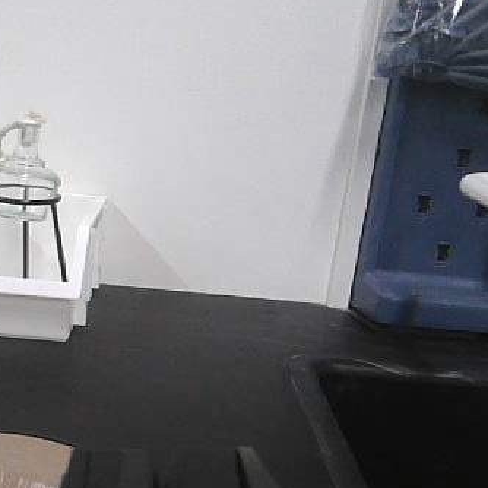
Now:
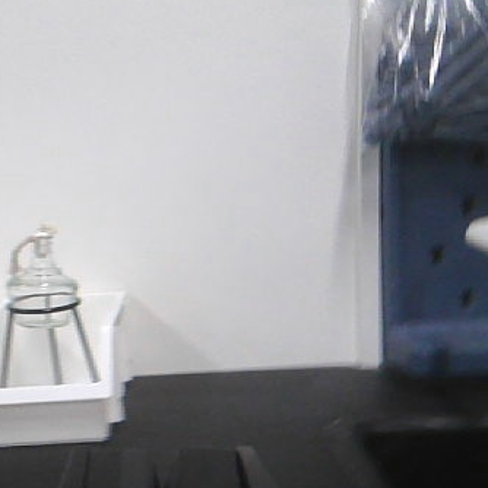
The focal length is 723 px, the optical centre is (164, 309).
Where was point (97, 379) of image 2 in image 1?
[65, 279]
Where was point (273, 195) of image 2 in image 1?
[272, 117]
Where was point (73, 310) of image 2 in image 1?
[52, 206]
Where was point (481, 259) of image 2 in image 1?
[468, 213]
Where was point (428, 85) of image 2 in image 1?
[451, 19]
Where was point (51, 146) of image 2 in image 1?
[48, 29]
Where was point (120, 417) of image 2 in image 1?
[83, 321]
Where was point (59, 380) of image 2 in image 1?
[26, 274]
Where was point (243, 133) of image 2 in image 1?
[250, 46]
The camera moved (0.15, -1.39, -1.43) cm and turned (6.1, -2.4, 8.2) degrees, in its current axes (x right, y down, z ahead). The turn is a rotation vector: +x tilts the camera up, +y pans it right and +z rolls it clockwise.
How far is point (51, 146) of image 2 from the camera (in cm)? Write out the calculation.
Match in image 1: (48, 29)
Lens distortion: small
Without the rotation = (48, 29) rotated by (-6.1, 2.4, -8.2) degrees = (50, 132)
Disparity in y = 132 - 146 = -14 px
Pixels from centre = 132 - 309 = -177 px
Depth = (focal length * move down - pixels from centre * move ahead) / disparity = (723 * (-1.39) - (-177) * (-1.43)) / (-14) = (-1004.97 - 253.11) / (-14) = -1258.08 / (-14) = 89.9 cm
